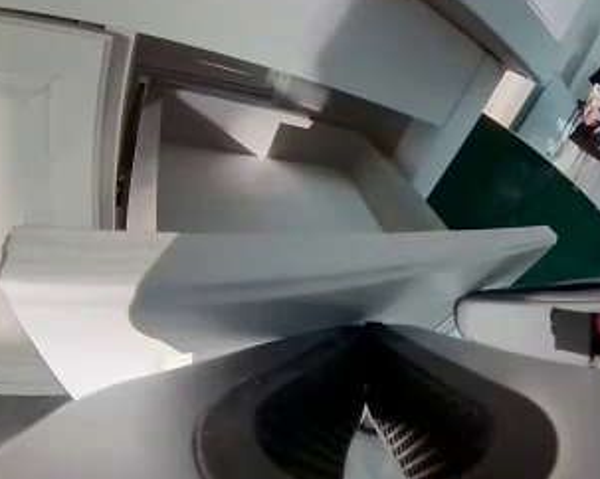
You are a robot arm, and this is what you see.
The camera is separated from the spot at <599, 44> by 0.97 m.
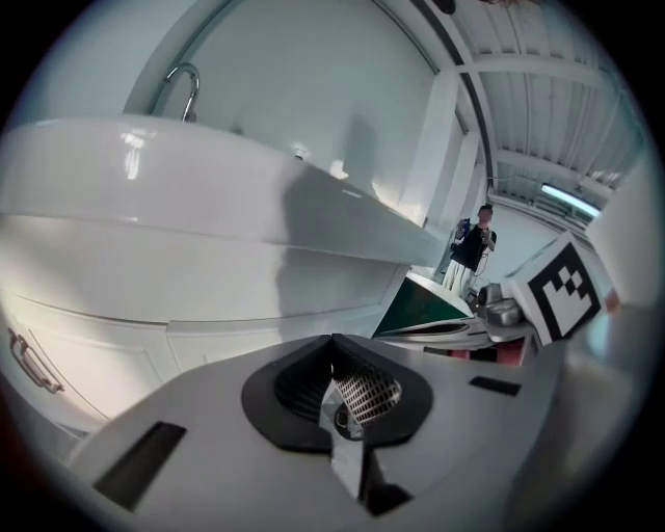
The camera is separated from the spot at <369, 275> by 0.21 m.
